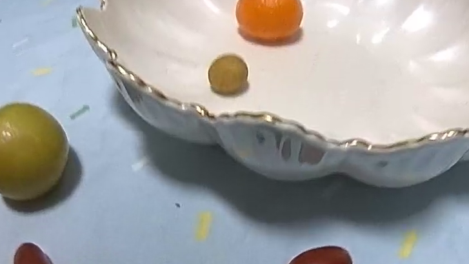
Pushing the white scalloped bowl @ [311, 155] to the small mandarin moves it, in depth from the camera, farther
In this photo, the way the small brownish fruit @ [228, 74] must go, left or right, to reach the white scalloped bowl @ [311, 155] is right.
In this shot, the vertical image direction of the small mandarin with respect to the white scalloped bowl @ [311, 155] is up.
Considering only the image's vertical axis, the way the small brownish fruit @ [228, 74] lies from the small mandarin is down.
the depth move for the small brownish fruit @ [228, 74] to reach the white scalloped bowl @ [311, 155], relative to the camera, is closer
